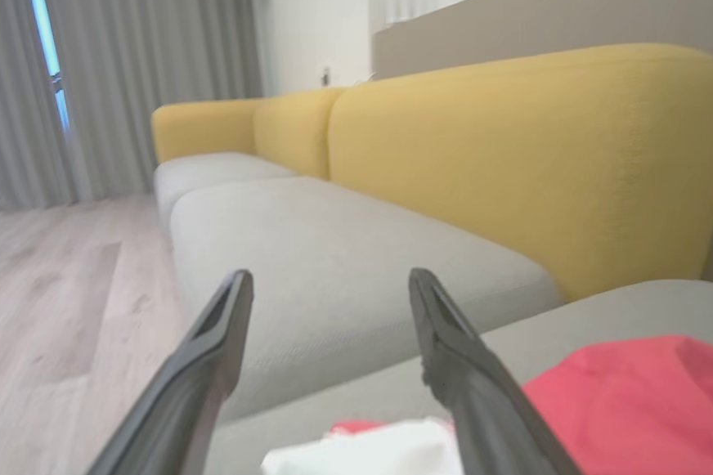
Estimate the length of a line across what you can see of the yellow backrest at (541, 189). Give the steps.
Actual span ≈ 42.4 cm
Edge pixels: (522, 58), (554, 278)
Apparent span = √((554 - 522)² + (278 - 58)²) = 222 px
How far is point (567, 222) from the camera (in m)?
0.663
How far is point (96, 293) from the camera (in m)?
1.456
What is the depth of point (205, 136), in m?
2.443
